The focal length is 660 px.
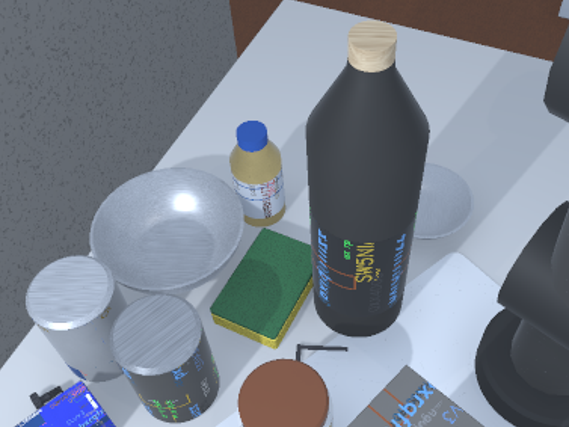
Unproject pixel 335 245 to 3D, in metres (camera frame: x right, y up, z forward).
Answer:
(0.041, -0.025, 0.521)

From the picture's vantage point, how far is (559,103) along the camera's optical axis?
292mm

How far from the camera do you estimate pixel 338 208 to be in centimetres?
48.4

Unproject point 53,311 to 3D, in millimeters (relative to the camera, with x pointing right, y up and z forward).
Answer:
(-189, -81, 541)

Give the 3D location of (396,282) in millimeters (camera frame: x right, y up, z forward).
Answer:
(97, -61, 572)

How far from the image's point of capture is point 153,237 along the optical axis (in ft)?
2.348

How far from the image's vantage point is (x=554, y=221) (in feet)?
1.521

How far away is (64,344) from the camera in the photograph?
555 millimetres

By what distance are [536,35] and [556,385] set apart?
1549 mm

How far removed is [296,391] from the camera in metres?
0.497

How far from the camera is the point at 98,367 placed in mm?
591

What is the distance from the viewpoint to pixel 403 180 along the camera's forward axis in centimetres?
46.1

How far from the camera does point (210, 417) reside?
0.589m
